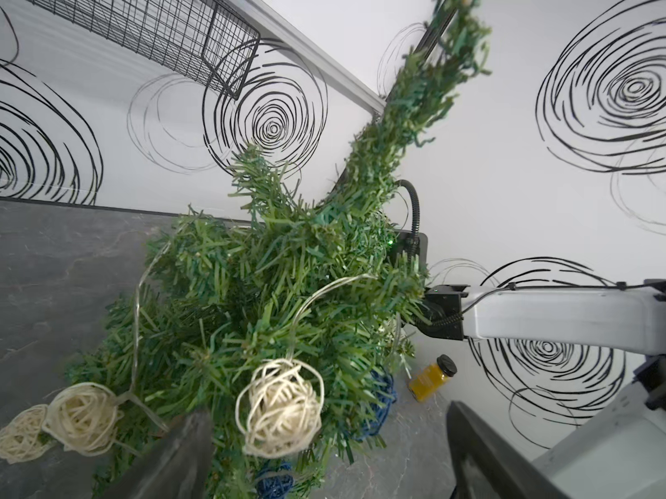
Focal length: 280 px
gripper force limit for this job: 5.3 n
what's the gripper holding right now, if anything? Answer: nothing that i can see
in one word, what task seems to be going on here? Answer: decorating
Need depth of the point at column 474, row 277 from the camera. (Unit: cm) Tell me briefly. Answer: Depth: 69.8 centimeters.
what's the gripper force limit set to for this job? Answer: 5.3 n
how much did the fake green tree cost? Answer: i can't tell its price from a photo.
